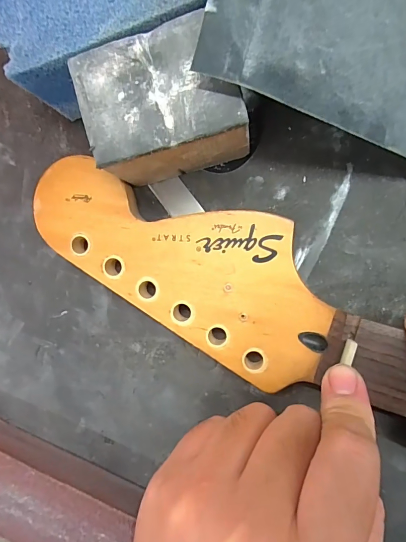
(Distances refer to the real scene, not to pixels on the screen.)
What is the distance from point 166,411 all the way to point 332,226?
0.149 metres

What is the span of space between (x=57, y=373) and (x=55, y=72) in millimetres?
173

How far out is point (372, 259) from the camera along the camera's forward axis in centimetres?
19.3

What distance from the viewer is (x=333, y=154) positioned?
19.5 centimetres

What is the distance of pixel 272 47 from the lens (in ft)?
0.462

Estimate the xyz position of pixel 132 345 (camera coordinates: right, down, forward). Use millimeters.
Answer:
(-44, 47, 219)

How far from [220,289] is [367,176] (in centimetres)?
10.2

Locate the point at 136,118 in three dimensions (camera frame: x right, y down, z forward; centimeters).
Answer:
(-2.9, -6.8, 15.7)

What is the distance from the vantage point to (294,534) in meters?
0.110

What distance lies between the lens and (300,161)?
19.9 centimetres

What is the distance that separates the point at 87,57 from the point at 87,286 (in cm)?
12.4

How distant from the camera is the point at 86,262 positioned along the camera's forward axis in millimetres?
205

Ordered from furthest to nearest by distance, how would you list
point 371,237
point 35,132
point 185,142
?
point 35,132 → point 371,237 → point 185,142

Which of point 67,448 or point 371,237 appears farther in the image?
point 67,448

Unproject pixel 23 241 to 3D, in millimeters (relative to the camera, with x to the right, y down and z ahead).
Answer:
(-116, -19, 229)

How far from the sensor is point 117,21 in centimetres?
15.7

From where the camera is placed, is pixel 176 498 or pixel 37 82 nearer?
pixel 176 498

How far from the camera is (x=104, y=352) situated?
22.2 centimetres

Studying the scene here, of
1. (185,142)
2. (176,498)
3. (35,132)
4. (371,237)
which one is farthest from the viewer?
(35,132)

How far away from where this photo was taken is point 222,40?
140mm

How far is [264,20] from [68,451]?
0.258m

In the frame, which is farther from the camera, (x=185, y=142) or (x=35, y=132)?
(x=35, y=132)

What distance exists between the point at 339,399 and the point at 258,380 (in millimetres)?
49
